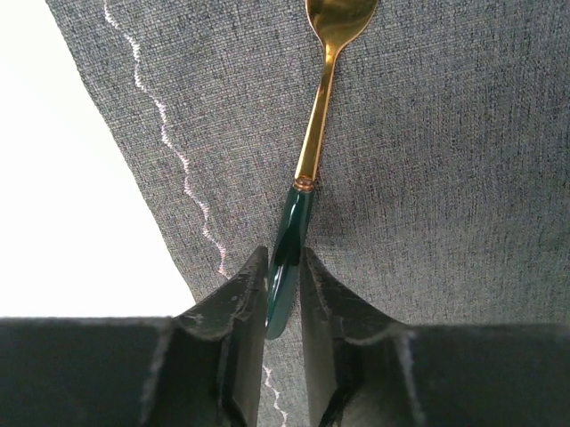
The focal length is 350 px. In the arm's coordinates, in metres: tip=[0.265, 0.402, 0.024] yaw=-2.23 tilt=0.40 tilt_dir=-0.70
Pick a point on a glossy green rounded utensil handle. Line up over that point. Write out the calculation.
Glossy green rounded utensil handle: at (288, 249)
Where the gripper would land: (283, 250)
Gap right in the picture ≈ 0.001 m
Gap up in the picture ≈ 0.000 m
Picture right, in the arm's axes = (cos(yaw), sin(yaw)) = (cos(-2.23), sin(-2.23)) = (-0.612, -0.790)
Picture up, in the arm's axes = (-sin(yaw), cos(yaw)) = (0.790, -0.612)
Move = gap right × picture right + gap up × picture up = 0.001 × (-0.612, -0.790) + 0.000 × (0.790, -0.612) = (-0.001, -0.001) m
New position = tip + move = (0.265, 0.402) + (-0.001, -0.001) = (0.264, 0.401) m
Length of the move = √((-0.001)² + (-0.001)²) = 0.001 m
Already lined up (within 0.02 m)? 0.001 < 0.02, so yes
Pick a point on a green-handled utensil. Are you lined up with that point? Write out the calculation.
Green-handled utensil: at (337, 21)
Where the gripper would land: (283, 250)
Gap right in the picture ≈ 0.018 m
Gap up in the picture ≈ 0.087 m
Picture right, in the arm's axes = (cos(yaw), sin(yaw)) = (cos(-2.23), sin(-2.23)) = (-0.612, -0.790)
Picture up, in the arm's axes = (-sin(yaw), cos(yaw)) = (0.790, -0.612)
Move = gap right × picture right + gap up × picture up = 0.018 × (-0.612, -0.790) + 0.087 × (0.790, -0.612) = (0.058, -0.067) m
New position = tip + move = (0.265, 0.402) + (0.058, -0.067) = (0.323, 0.335) m
Length of the move = √(0.058² + (-0.067)²) = 0.089 m
Lined up (within 0.02 m)? 0.089 ≥ 0.02, so no
